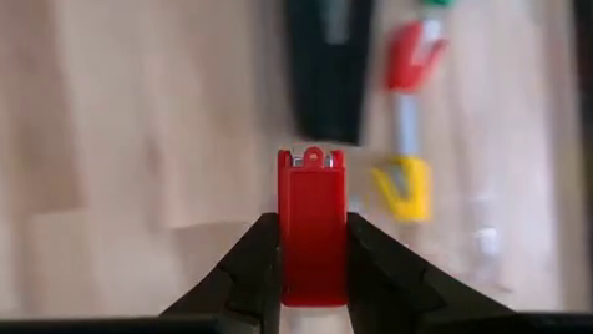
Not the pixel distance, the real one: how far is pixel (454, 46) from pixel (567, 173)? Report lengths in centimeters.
11.6 cm.
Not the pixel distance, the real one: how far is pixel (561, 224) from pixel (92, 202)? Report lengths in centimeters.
29.5 cm.
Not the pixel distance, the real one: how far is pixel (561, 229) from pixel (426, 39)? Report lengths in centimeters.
15.9 cm.
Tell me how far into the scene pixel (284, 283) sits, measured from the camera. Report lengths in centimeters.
9.4 cm.
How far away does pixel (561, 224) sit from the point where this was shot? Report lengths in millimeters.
277 mm.
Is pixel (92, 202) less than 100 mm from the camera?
No.
